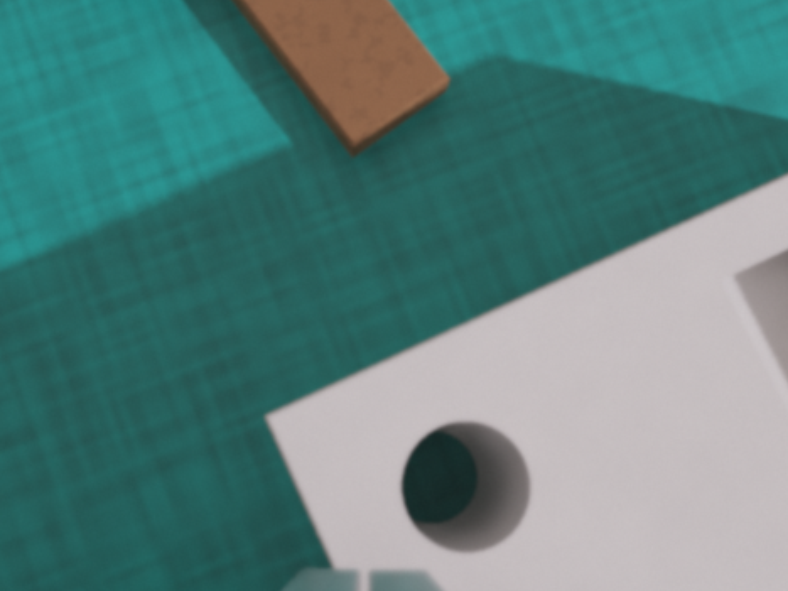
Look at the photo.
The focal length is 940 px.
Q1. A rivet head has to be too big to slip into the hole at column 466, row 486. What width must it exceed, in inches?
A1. 0.9 inches

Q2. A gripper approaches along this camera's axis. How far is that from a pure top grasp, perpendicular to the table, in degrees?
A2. 10 degrees

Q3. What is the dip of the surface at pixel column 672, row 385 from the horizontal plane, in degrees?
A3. 0 degrees

